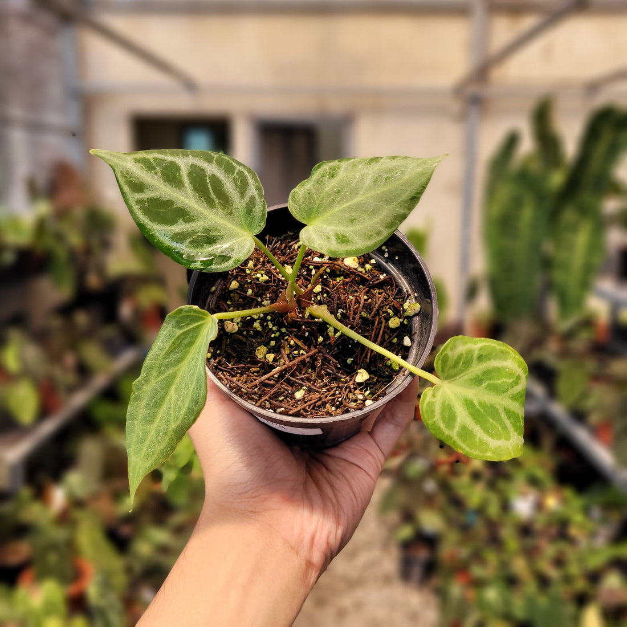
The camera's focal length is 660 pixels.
Guess how far the plastic nursery pot located at (x=419, y=334) is from the lens. (in mm) Just the number. Answer: 291
Estimate the extra distance from the camera to point (x=363, y=491) compared with point (x=153, y=198). (in mm) Just the number. Answer: 99
How far does the camera sit from the heart-shaped leaf located at (x=167, y=389), in mm? Just the number. Answer: 239
How far back from the lens is point (x=383, y=255), in mm? Just the number. Answer: 313
